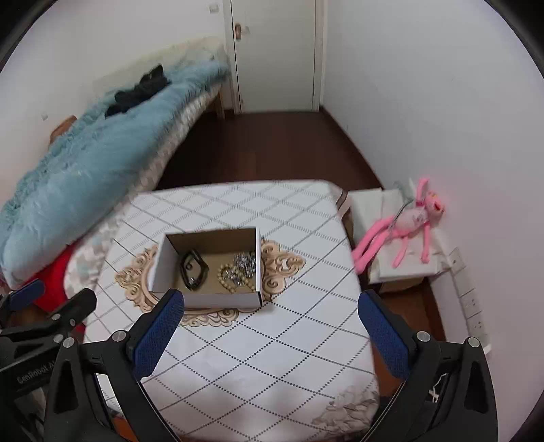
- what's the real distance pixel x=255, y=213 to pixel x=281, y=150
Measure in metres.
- I'd say 1.16 m.
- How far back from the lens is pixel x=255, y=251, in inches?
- 16 in or so.
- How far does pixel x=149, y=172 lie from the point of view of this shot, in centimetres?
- It's about 63 cm away.
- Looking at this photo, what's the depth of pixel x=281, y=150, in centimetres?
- It's 148 cm away.
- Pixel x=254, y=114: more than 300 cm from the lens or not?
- Nope.
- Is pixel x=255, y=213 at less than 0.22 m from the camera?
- Nope.
